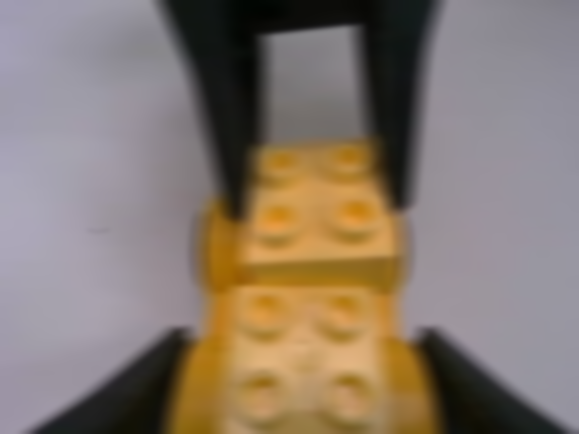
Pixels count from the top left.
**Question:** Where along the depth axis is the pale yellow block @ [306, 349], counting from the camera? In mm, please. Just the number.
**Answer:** 71

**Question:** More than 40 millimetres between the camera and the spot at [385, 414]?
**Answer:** yes

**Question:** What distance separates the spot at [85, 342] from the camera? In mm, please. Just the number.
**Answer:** 109

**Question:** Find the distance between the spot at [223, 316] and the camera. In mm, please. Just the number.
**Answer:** 88

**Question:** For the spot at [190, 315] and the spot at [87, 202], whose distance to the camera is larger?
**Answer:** spot at [87, 202]

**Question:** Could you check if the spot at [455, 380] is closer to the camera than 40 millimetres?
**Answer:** no

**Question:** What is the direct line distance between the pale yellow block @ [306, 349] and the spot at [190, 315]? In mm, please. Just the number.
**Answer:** 57

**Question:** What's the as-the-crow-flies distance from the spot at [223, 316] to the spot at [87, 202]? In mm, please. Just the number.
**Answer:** 89

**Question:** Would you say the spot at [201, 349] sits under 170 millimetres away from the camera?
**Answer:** yes

